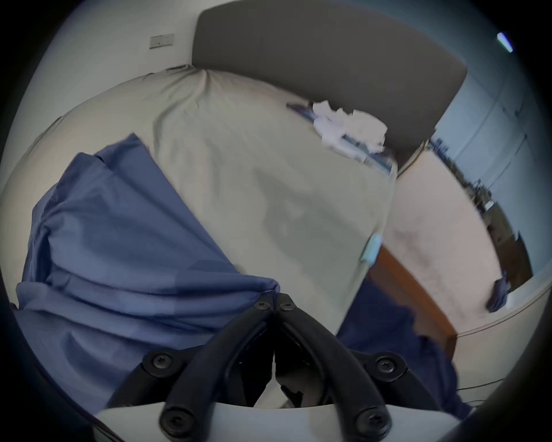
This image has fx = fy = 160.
Q1. depth of the point at (396,224)
A1. 71.8 cm.

Q2. Which lies at a shorter distance from the camera: the point at (394,128) or the point at (414,216)?
A2. The point at (394,128).

Q3. What's the z-distance of the point at (322,341) from the camera?
A3. 5.6 cm.

Q4. The point at (325,334) is how far from the camera?
A4. 6.0 cm.

Q5. dist the point at (325,334) to the point at (414,216)?
A5. 86.0 cm.

Q6. The point at (401,181) — depth?
A6. 55.9 cm.

Q7. Please report the distance between the lens and the point at (413,197).
A7. 56.1 cm.

